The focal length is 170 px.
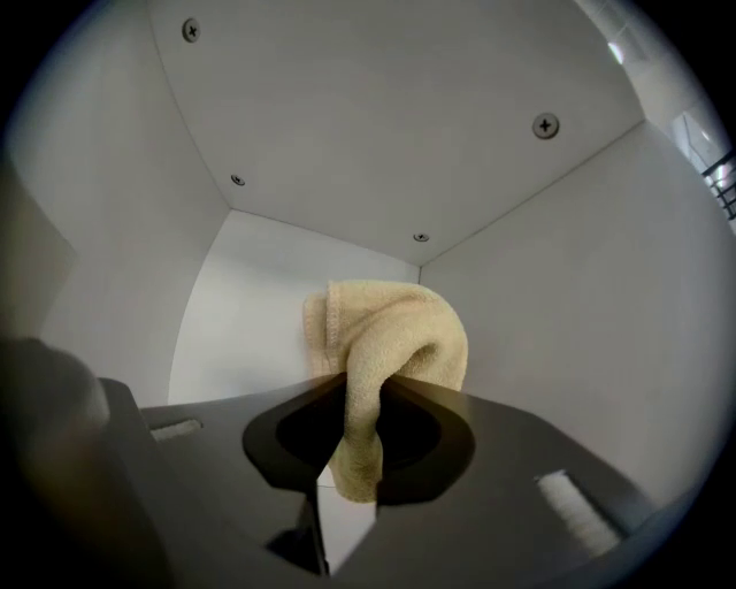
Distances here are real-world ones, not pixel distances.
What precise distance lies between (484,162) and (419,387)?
128 mm

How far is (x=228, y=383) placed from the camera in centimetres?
13.9

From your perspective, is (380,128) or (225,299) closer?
(380,128)

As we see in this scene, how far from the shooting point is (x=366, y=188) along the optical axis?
11.9 centimetres

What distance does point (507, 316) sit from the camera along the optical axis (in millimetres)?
91

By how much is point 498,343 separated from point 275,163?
0.202m

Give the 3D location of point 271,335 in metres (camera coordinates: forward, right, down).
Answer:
(0.163, -0.097, 0.048)

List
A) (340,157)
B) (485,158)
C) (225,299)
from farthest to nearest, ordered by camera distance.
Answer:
(225,299) > (340,157) > (485,158)

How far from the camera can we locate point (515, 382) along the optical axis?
0.237 feet

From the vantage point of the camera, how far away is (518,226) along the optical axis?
0.093 meters

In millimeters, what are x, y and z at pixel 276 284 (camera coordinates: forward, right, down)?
(174, -96, -4)

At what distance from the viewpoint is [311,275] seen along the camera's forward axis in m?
0.185

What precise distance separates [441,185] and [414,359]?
0.113m

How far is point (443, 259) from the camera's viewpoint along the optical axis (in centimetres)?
17.6

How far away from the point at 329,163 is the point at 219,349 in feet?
0.660

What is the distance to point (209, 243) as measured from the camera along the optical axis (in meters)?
0.156

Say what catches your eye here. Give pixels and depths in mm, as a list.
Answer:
- folded beige terry cloth [397,335]: 93 mm

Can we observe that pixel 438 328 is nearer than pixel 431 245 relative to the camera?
Yes
